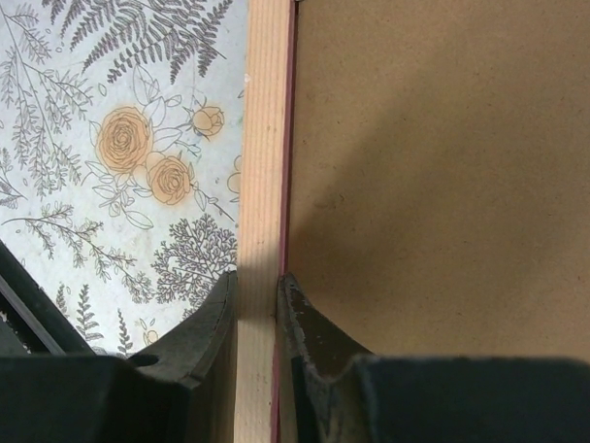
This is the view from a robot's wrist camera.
Between the spot at pixel (192, 294) and the spot at pixel (447, 255), what's closest to the camera? Answer: spot at pixel (447, 255)
Of the spot at pixel (382, 173) and the spot at pixel (61, 43), which sits deeper in the scene? Answer: spot at pixel (61, 43)
I want to know how far the spot at pixel (368, 166) is from the camera. I need it in cm. Number only. Answer: 15.4
distance from camera to the spot at pixel (198, 356), in cm? Number only. Answer: 7.4
